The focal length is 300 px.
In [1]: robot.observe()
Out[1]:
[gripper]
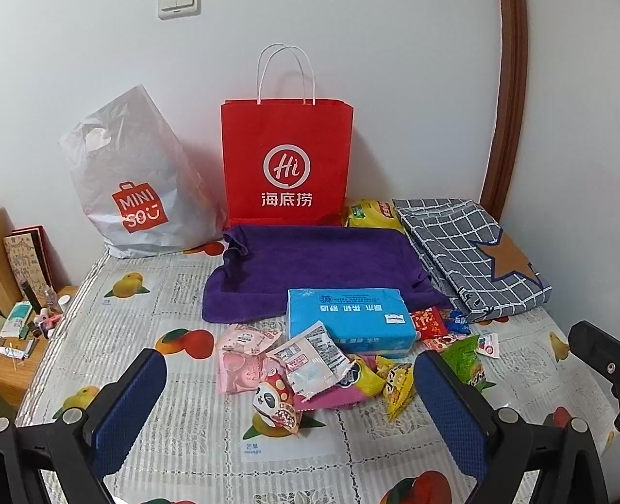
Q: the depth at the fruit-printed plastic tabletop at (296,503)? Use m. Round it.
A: approximately 0.21 metres
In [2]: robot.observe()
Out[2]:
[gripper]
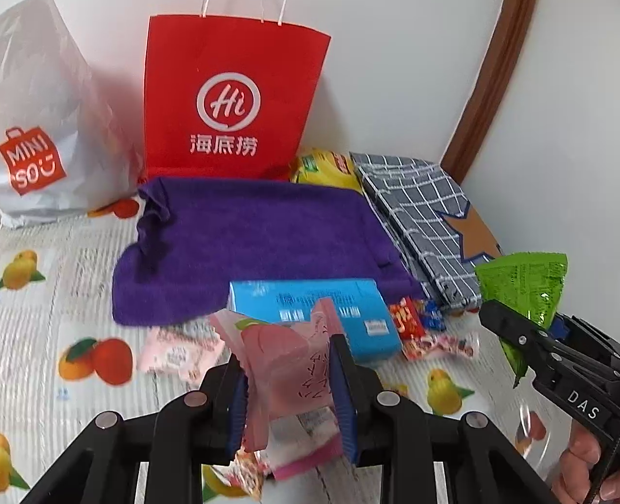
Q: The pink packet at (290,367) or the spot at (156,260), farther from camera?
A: the spot at (156,260)
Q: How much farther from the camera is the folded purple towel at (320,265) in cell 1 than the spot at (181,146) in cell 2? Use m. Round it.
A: 0.16 metres
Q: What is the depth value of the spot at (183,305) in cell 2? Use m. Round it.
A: approximately 0.27 metres
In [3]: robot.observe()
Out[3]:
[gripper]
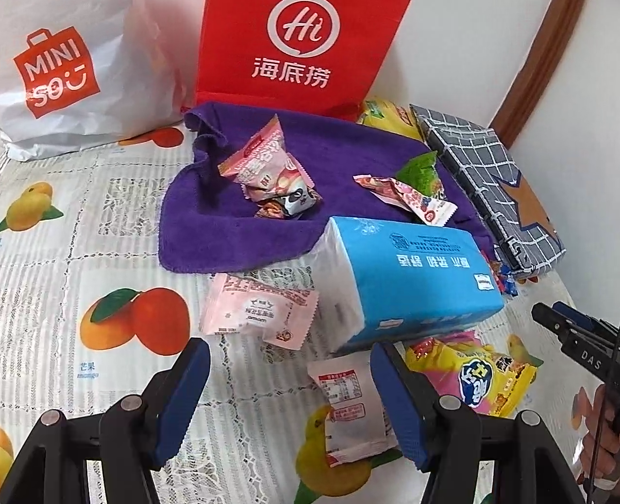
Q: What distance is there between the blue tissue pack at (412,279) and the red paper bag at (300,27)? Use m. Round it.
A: approximately 0.30 metres
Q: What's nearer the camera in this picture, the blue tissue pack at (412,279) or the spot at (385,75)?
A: the blue tissue pack at (412,279)
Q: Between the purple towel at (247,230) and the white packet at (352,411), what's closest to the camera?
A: the white packet
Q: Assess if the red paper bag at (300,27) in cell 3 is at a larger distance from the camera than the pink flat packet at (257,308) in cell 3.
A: yes
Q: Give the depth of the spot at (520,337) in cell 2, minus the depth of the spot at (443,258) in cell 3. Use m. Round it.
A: -0.08 metres
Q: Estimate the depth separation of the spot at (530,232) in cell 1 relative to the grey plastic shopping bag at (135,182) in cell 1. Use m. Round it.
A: approximately 0.19 metres
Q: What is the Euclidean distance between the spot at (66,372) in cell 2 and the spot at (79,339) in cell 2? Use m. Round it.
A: approximately 0.04 metres
